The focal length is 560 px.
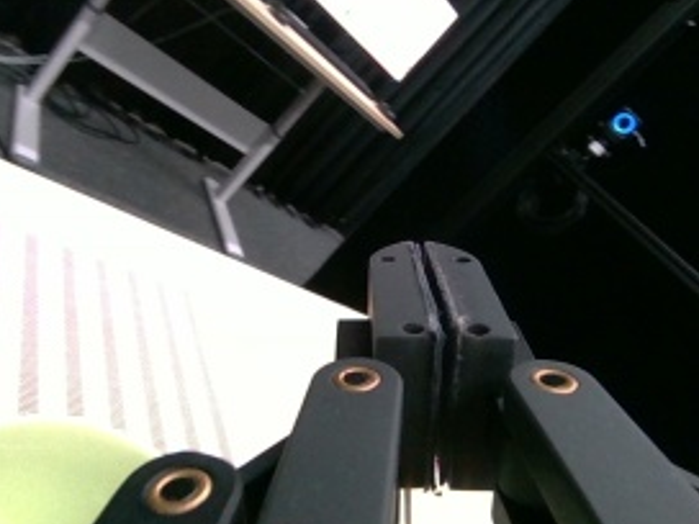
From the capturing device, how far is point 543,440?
0.061m

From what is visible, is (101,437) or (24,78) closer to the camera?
(101,437)

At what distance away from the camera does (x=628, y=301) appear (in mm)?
1463

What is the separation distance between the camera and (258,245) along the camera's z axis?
219.7cm

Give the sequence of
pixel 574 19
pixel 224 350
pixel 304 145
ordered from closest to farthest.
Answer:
pixel 224 350 < pixel 574 19 < pixel 304 145

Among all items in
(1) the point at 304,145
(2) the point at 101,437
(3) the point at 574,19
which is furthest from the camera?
(1) the point at 304,145

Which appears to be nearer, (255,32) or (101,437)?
(101,437)

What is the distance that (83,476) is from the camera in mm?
198

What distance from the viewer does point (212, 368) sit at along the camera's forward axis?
38.1 centimetres

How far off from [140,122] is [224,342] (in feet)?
6.743

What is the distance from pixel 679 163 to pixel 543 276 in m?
0.479

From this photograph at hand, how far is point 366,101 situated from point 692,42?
0.965 m

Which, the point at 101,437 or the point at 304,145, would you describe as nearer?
the point at 101,437

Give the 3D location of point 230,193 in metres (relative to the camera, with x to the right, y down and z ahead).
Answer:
(-0.458, -0.263, 2.155)

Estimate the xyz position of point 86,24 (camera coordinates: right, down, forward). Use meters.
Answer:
(-0.765, -0.692, 1.620)

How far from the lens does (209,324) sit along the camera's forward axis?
0.417m

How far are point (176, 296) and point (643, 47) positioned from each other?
1619mm

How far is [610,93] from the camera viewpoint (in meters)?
1.598

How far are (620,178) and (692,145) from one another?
0.198 metres

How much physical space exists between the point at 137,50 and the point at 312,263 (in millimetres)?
1096

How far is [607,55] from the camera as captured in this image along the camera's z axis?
5.194 feet

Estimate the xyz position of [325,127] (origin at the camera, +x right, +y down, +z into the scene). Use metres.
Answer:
(-0.107, -0.602, 2.476)

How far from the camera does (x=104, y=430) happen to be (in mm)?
200
